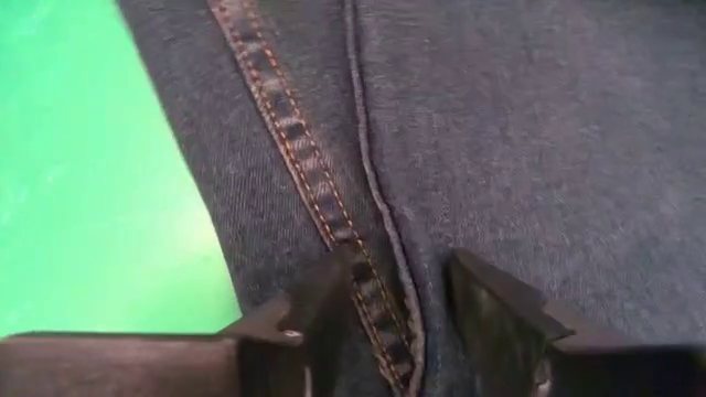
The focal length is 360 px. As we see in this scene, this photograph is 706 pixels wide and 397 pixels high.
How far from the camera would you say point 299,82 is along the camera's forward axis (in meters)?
0.120

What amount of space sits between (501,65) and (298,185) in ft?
0.272

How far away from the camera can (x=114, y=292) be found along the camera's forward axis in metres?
0.103

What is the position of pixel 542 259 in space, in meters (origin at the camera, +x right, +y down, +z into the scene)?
(0.058, 0.018, 0.111)

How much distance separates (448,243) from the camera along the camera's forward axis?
11.0 centimetres

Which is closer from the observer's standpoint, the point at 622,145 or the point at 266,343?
the point at 266,343

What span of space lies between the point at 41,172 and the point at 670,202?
20.0cm

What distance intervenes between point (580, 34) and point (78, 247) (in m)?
0.183

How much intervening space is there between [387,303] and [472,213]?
0.038m

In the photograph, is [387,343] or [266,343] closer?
[266,343]

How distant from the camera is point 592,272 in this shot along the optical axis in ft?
0.367

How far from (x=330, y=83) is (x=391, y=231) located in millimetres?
54

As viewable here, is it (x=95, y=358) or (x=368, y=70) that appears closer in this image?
(x=95, y=358)

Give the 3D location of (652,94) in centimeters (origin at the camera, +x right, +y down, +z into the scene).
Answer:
(10.8, -3.9, 12.8)

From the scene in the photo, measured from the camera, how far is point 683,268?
0.115 metres

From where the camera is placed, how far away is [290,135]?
11.4 cm

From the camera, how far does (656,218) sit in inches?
4.65

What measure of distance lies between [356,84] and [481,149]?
0.047m

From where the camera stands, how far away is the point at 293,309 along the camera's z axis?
0.221 ft

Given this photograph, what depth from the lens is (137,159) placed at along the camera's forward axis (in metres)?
0.109

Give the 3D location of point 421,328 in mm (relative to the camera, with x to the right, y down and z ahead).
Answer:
(19, 36, 103)
